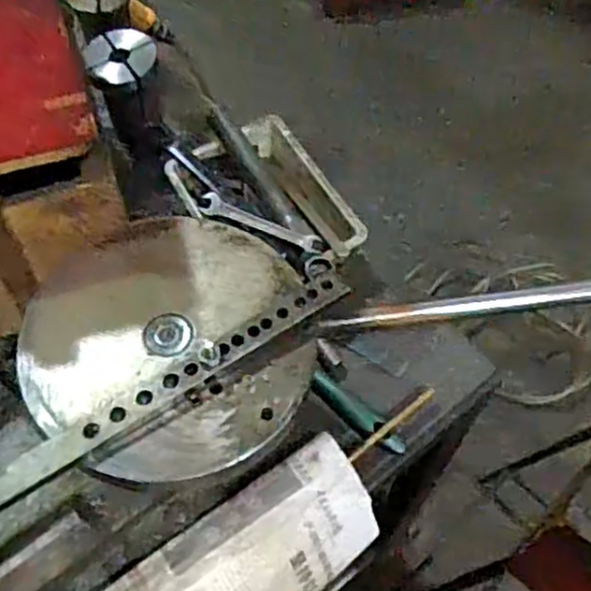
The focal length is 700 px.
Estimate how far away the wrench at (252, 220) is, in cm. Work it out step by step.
Opposite edges: (201, 198), (323, 250)
True size across the line of sight ≈ 11.8 cm
Size in pixels = √((323 − 201)² + (250 − 198)²) = 133 px
Depth = focal length × true size / size in pixels = 700 × 11.8 / 133 = 62.1 cm
